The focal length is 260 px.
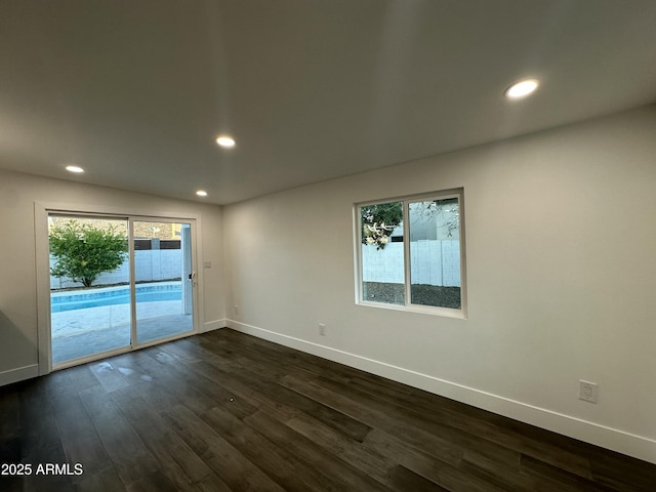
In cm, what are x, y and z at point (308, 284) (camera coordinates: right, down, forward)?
(-28, 54, 366)

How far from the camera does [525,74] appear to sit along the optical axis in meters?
1.40

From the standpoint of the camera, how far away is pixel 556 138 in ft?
6.64

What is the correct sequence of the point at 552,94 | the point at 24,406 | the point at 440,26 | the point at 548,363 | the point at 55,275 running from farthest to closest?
the point at 55,275 → the point at 24,406 → the point at 548,363 → the point at 552,94 → the point at 440,26

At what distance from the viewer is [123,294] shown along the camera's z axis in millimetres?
3893

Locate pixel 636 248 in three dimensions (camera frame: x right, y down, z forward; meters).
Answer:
(2.10, 0.02, 1.77)

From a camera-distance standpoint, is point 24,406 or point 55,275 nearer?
point 24,406

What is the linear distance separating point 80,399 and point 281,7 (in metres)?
3.72

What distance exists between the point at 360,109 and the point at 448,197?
1.38m

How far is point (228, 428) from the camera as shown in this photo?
213 cm

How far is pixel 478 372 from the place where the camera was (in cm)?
236

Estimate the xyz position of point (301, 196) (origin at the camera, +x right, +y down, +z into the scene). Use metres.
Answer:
(-0.37, -0.71, 3.71)

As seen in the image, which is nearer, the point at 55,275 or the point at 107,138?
the point at 107,138

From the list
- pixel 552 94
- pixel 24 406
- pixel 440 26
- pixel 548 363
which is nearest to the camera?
pixel 440 26

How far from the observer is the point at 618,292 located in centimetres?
183

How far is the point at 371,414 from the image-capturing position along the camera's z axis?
90.3 inches

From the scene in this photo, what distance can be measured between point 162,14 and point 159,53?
0.80 ft

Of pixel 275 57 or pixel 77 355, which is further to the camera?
pixel 77 355

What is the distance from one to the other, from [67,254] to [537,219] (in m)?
5.35

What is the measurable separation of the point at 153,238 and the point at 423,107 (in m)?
4.32

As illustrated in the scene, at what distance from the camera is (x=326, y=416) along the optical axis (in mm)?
2275

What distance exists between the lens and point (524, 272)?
2.15 m

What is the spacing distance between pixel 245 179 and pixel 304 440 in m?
2.84
